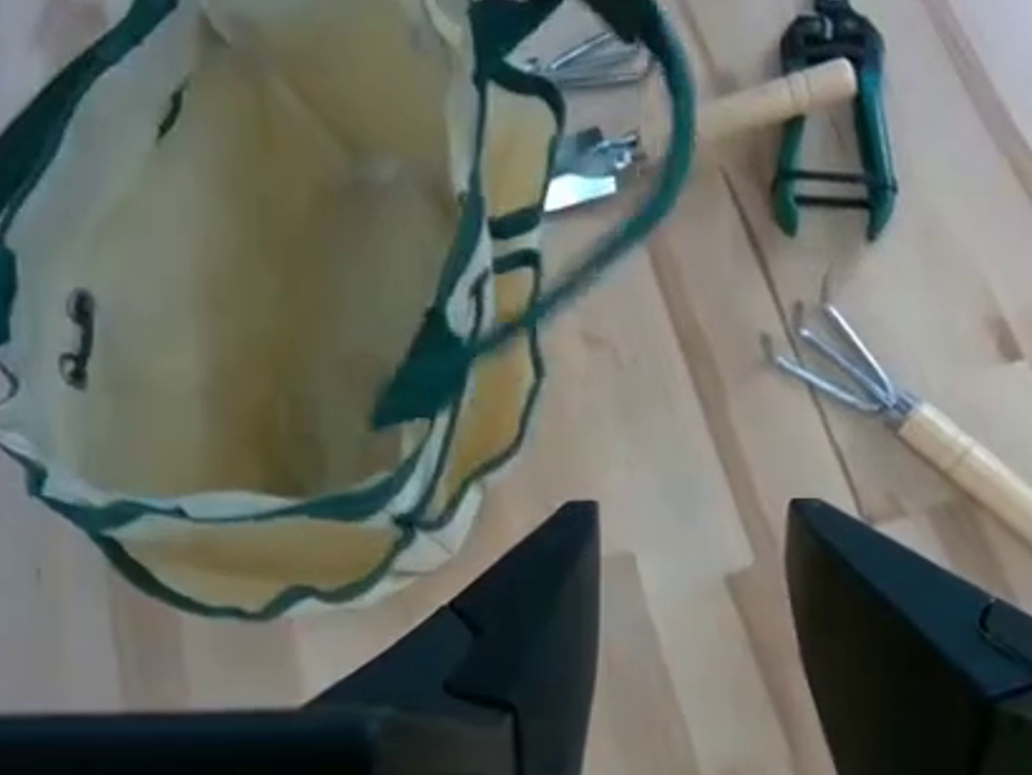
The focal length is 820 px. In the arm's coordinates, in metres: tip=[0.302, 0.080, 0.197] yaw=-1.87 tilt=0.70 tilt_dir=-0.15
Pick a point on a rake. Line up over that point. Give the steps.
Rake: pixel (937, 429)
Going straight down, the gripper lands at: (732, 629)
Gap right in the picture ≈ 0.080 m
Gap up in the picture ≈ 0.073 m
Picture right, in the arm's axes = (cos(yaw), sin(yaw)) = (cos(-1.87), sin(-1.87)) = (-0.295, -0.956)
Picture up, in the arm's axes = (-sin(yaw), cos(yaw)) = (0.956, -0.295)
Move = gap right * picture right + gap up * picture up = 0.080 * (-0.295, -0.956) + 0.073 * (0.956, -0.295) = (0.046, -0.098) m
New position = tip + move = (0.302, 0.080) + (0.046, -0.098) = (0.348, -0.018) m
Length of the move = sqrt(0.046^2 + (-0.098)^2) = 0.108 m
Lined up already (within 0.02 m)? 0.108 >= 0.02, so no
